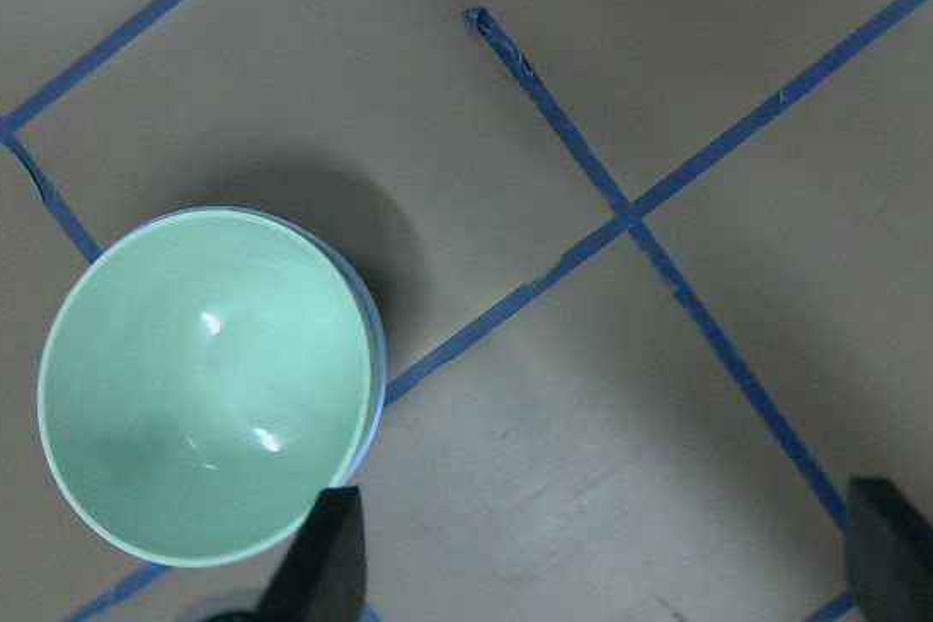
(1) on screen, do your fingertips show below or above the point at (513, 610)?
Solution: Above.
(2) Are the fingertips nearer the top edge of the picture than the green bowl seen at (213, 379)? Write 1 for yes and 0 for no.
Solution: 0.
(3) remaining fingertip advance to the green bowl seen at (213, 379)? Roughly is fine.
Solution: About 25 centimetres.
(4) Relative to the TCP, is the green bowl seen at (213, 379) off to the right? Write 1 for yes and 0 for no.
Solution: 0
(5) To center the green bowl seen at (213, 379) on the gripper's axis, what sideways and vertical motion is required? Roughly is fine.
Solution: 18 centimetres to the left, then 6 centimetres down.
